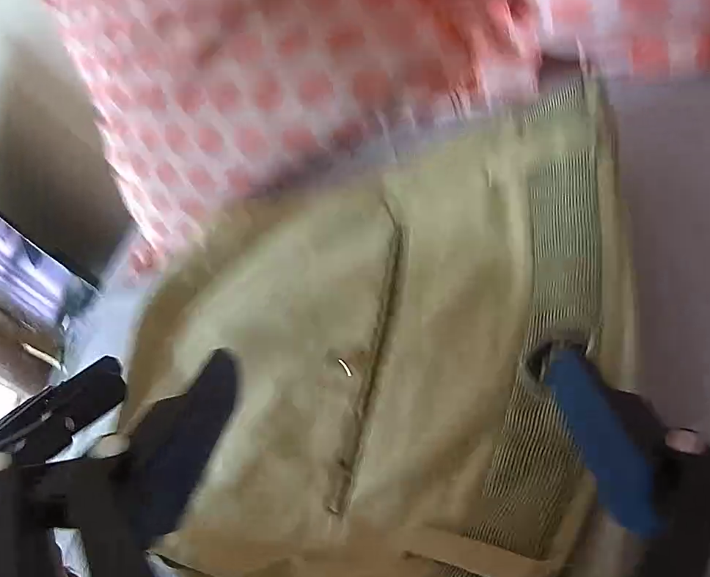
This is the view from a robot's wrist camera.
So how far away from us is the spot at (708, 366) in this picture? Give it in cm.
11.7 cm
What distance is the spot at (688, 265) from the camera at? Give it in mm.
137 mm
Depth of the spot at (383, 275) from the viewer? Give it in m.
0.210 m
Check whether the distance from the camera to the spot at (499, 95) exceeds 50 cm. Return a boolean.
false
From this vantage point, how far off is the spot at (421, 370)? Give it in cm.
17.4 cm
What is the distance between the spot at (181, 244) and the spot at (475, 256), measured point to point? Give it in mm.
371 mm
